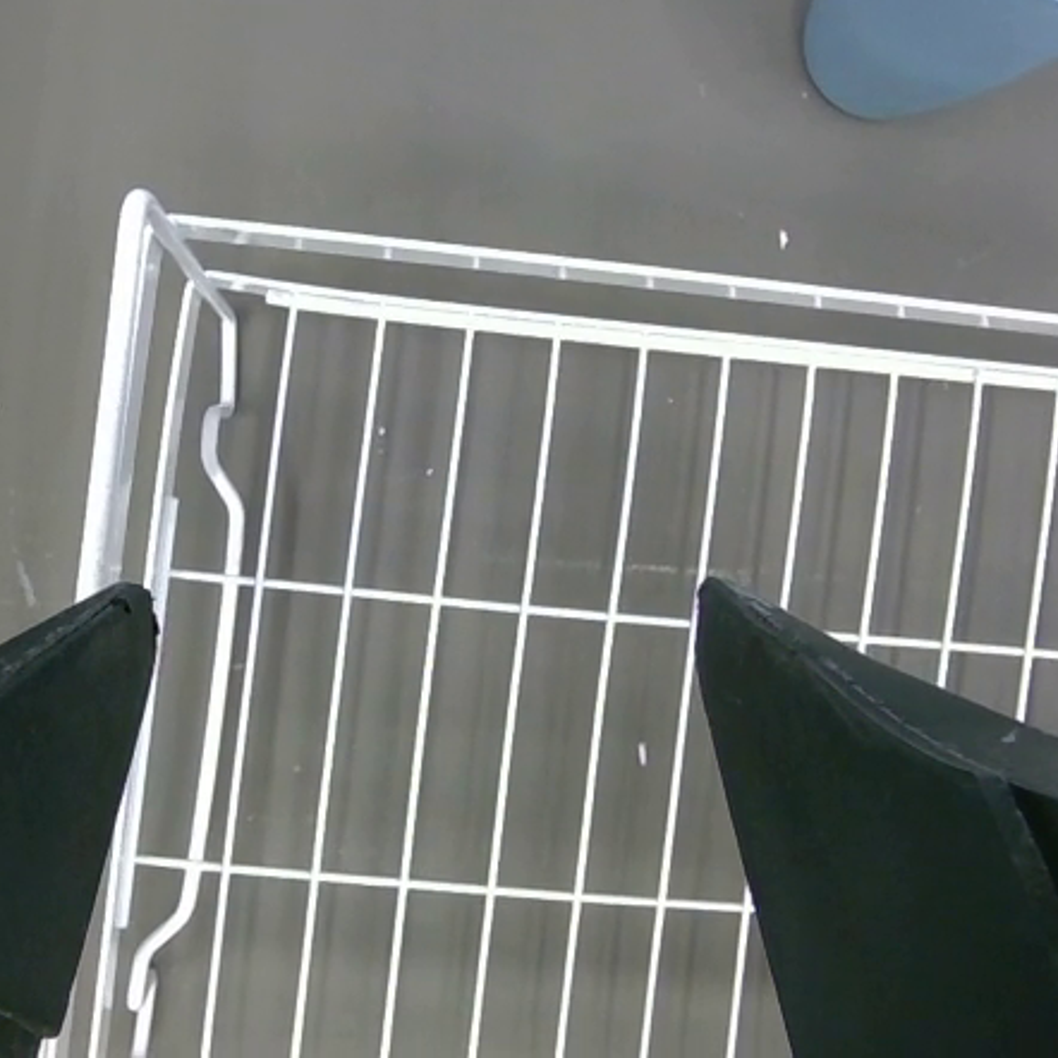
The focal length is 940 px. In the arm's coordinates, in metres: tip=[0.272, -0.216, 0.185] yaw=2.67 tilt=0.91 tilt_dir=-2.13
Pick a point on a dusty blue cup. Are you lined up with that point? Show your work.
Dusty blue cup: pixel (941, 3)
Spot straight below the gripper: (377, 559)
Offset right in the image: about 0.150 m
Offset up in the image: about 0.151 m
Image right, in the arm's axes = (cos(yaw), sin(yaw)) = (cos(2.67), sin(2.67)) = (-0.891, 0.454)
Image up, in the arm's axes = (-sin(yaw), cos(yaw)) = (-0.454, -0.891)
Move = offset right * image right + offset up * image up = 0.150 * (-0.891, 0.454) + 0.151 * (-0.454, -0.891) = (-0.202, -0.066) m
Goal = tip + move = (0.272, -0.216) + (-0.202, -0.066) = (0.070, -0.282) m
Length of the move = sqrt((-0.202)^2 + (-0.066)^2) = 0.213 m
Lined up (within 0.02 m)? 0.213 >= 0.02, so no
